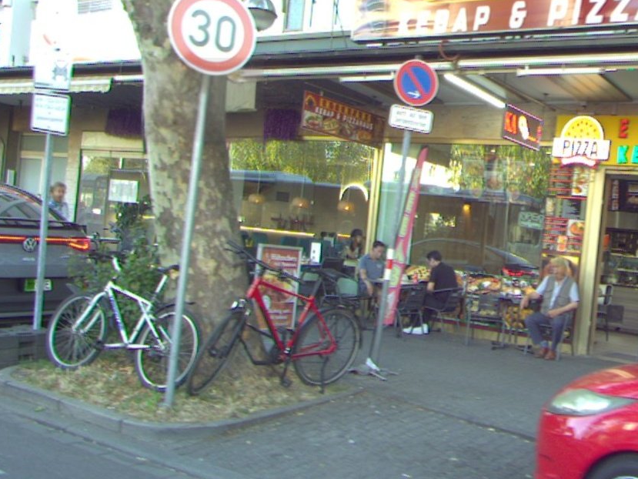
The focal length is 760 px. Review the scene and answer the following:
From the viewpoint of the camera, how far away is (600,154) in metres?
9.59

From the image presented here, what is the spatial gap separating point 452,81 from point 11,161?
1320cm

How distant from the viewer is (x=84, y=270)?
23.3 ft

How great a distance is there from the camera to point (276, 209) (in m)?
21.7

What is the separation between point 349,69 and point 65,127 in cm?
398

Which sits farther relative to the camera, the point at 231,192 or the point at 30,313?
the point at 30,313

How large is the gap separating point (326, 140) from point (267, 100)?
1.20 metres

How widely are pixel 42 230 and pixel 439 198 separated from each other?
6842mm

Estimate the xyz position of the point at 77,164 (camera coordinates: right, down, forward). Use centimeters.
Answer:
(-498, -153, 1770)

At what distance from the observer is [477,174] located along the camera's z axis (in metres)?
11.1

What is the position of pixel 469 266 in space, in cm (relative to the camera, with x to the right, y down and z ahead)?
(270, 46, 1342)

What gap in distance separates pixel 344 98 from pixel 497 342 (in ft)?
13.5

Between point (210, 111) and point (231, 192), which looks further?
point (231, 192)

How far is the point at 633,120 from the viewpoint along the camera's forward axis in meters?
9.33

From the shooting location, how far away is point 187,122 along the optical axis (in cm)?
574

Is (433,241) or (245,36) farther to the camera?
(433,241)

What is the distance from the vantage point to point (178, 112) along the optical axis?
5712 mm

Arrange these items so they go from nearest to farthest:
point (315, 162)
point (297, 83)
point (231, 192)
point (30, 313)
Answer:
point (231, 192)
point (30, 313)
point (297, 83)
point (315, 162)

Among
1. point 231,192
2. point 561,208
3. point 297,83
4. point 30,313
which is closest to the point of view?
point 231,192

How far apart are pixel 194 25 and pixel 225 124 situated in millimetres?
681

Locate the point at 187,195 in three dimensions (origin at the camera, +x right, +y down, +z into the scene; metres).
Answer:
(-0.97, -0.33, 6.21)

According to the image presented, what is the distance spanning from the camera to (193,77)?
5.72m

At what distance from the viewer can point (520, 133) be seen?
369 inches
